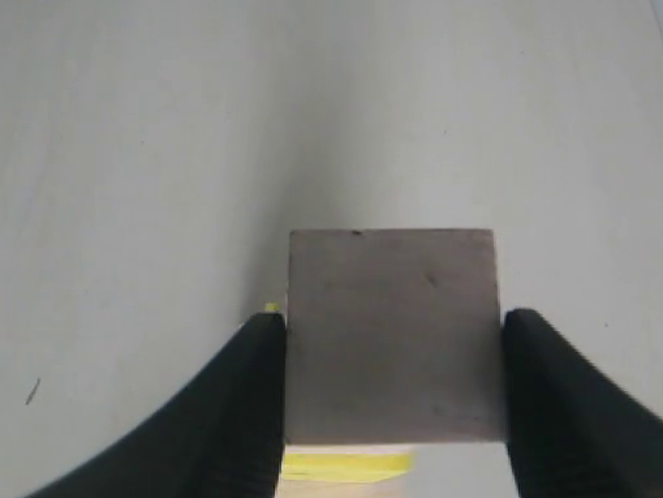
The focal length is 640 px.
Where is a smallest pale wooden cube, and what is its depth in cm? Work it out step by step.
Position in the image: (395, 316)
Edges: (288, 336), (500, 336)
Size in the image = 500 - 288 = 212 px
Real size ≈ 3.8 cm
Depth = focal length * real size / size in the image = 640 * 3.8 / 212 = 11.5 cm
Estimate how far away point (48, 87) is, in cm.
44.3
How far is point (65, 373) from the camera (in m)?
0.360
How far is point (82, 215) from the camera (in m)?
0.406
